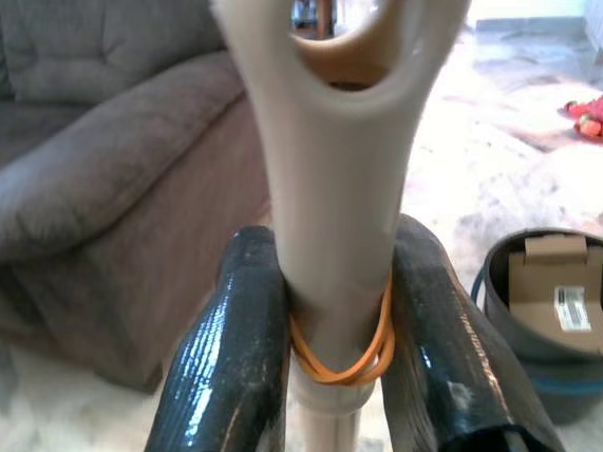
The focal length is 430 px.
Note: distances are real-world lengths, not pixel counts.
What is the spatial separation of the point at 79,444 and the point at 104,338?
0.246 metres

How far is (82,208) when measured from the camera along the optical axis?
61.7cm

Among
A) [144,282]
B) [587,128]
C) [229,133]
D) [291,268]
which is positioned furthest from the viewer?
[587,128]

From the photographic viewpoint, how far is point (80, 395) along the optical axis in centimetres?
94.6

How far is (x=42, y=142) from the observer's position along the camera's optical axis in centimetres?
93.5

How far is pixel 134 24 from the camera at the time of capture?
975 mm

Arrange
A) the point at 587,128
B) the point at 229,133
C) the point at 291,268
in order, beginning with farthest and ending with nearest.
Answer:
the point at 587,128
the point at 229,133
the point at 291,268

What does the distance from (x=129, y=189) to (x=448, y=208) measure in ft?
3.268

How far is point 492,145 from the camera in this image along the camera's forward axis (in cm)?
163.8

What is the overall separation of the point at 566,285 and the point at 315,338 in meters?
0.937

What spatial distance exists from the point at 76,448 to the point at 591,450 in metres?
0.979

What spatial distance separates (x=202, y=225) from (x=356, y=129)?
2.785 ft

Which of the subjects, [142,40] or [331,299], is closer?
[331,299]

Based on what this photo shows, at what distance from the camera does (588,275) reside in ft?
2.725

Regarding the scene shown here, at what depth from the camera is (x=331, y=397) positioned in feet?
0.308

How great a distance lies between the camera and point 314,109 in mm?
82

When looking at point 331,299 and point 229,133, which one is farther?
point 229,133

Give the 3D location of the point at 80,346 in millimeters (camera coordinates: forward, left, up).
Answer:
(839, 430, -236)

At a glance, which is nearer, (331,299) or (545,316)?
(331,299)

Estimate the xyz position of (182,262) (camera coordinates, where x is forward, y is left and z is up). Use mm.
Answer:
(869, 241, -73)

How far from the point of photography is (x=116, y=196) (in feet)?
2.187

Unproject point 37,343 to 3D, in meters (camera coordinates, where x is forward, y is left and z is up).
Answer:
(0.911, 0.560, -0.250)

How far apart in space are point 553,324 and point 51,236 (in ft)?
2.947
